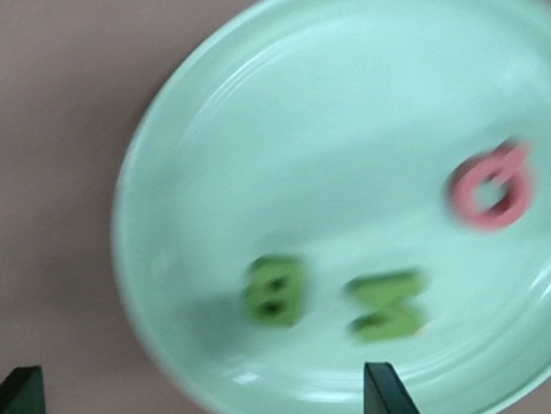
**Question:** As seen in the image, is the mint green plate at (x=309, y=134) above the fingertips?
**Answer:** yes

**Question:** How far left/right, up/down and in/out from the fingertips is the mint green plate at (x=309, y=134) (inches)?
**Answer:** 1.6 inches to the right, 2.7 inches up and 2.4 inches forward

